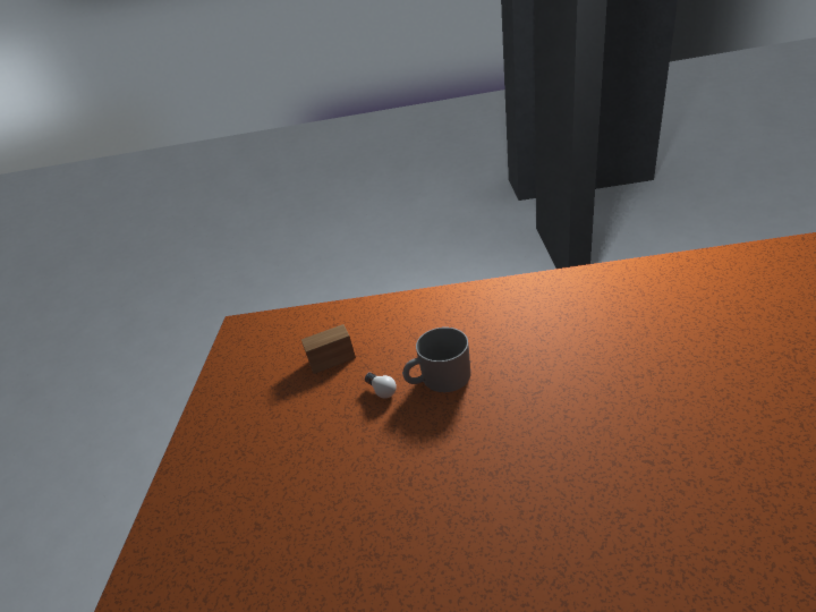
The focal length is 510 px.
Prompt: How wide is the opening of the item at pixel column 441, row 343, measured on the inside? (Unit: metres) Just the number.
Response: 0.074

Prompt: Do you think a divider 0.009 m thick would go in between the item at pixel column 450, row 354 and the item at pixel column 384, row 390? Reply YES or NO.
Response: YES

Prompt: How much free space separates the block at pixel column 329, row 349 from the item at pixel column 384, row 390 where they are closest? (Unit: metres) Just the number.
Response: 0.070

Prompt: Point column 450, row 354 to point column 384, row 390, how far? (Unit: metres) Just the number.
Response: 0.127

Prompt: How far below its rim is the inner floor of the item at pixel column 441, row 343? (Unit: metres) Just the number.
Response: 0.061

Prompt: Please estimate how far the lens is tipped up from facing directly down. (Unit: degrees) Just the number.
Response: 55

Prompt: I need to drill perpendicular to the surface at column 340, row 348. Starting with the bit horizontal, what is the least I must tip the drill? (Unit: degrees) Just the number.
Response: 0

